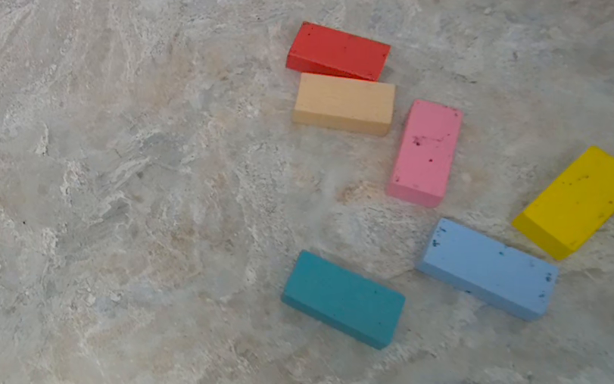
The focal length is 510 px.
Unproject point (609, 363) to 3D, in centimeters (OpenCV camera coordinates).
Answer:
(14.7, 8.6, 33.7)

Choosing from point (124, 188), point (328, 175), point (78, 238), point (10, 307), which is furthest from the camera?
point (328, 175)

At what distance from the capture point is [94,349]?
28.7 centimetres

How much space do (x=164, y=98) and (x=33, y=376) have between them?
20.6 cm

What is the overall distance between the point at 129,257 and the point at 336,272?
0.415 ft

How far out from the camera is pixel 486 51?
42.1 centimetres

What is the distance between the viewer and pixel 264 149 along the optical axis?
1.194 feet

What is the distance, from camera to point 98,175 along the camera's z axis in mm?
336

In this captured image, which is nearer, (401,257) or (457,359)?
(457,359)

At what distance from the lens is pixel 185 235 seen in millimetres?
328

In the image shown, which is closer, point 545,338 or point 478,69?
point 545,338

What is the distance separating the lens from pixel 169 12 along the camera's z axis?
0.405 meters

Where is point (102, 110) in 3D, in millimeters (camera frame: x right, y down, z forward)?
(-149, -58, 358)

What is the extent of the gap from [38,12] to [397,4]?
283 mm

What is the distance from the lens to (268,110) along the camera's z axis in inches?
14.86

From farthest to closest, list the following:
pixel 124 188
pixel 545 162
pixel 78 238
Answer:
pixel 545 162 → pixel 124 188 → pixel 78 238

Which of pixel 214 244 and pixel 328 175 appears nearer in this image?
pixel 214 244

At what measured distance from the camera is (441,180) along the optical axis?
356mm

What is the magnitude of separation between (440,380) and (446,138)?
0.137 metres

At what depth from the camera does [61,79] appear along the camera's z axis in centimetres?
36.5

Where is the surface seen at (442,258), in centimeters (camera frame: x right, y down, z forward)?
(7.0, 3.6, 33.5)

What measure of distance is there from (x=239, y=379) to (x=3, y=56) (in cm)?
29.9

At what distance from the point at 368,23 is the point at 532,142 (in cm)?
13.0
